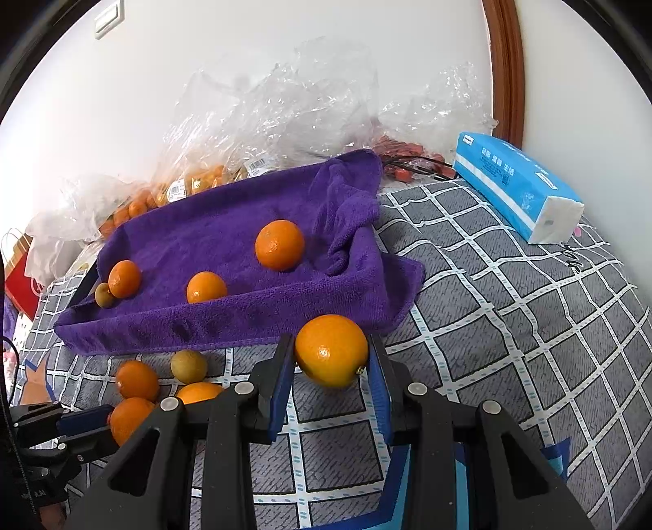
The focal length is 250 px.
With respect to the large orange at x=331, y=348, the purple towel at x=209, y=230 is positioned to the left in the frame.
The translation of the large orange at x=331, y=348 that puts it where the yellowish fruit at x=188, y=365 is, in camera coordinates, is 8.8 cm to the left, 2.5 cm down and 3.1 cm forward.
The way the purple towel at x=209, y=230 must go, vertically in the frame, to land at the large orange at x=331, y=348 is down.
The photo shows the large orange at x=331, y=348, relative to the blue tissue pack at x=537, y=203, on the left.
the large orange at x=331, y=348 is the destination; in depth from the camera, the blue tissue pack at x=537, y=203 goes closer
Pushing the yellowish fruit at x=188, y=365 to the purple towel at x=209, y=230 moves it, in depth from the camera, farther
